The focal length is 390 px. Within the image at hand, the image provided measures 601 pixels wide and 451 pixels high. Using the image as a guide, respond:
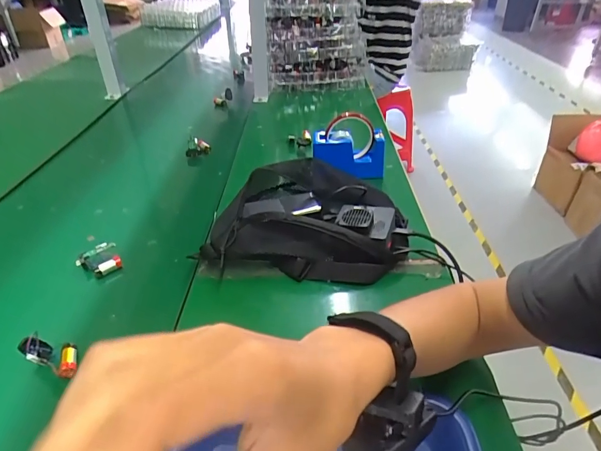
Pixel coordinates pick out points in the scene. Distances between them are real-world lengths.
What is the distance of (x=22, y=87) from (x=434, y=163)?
2.074 metres

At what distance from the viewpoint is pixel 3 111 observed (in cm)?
110.0

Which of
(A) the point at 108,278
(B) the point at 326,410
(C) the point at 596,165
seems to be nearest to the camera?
(B) the point at 326,410

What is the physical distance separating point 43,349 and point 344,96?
1.033m

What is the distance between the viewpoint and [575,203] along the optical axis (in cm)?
179.1

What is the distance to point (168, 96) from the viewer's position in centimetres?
120.7

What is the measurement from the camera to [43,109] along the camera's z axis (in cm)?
115.2

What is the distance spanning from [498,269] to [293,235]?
4.522 feet

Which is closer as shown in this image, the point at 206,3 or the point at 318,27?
the point at 318,27

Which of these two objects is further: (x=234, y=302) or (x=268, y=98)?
(x=268, y=98)

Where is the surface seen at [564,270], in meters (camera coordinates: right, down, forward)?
(0.187, 0.032, 0.276)

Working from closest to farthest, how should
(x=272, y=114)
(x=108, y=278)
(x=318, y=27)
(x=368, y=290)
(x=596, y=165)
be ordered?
(x=368, y=290) → (x=108, y=278) → (x=318, y=27) → (x=272, y=114) → (x=596, y=165)

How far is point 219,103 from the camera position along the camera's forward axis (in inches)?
43.55

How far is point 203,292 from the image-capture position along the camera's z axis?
1.695ft

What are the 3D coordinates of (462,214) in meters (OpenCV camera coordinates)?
(0.789, -0.052, 1.900)

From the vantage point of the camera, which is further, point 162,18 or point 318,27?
point 162,18

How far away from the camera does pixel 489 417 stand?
365 mm

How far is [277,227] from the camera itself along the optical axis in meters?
0.523

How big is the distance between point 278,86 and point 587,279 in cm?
103.1

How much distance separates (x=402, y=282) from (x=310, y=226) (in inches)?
5.61

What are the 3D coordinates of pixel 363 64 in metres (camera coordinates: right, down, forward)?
(0.206, -0.528, 1.280)

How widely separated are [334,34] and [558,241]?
1530 millimetres

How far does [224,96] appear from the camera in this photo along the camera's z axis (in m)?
1.089
